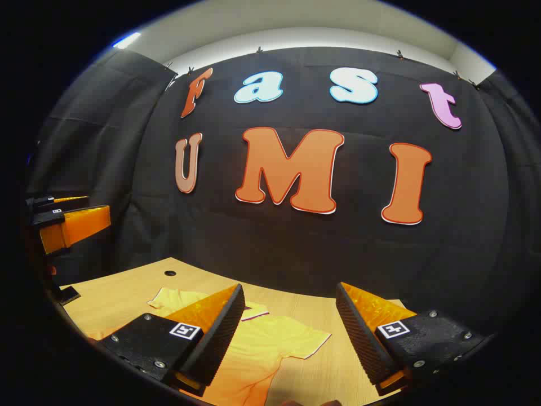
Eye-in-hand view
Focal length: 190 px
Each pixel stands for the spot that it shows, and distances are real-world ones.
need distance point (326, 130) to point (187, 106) 0.71 meters
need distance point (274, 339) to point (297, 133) 0.71 meters
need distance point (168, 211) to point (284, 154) 0.64 meters
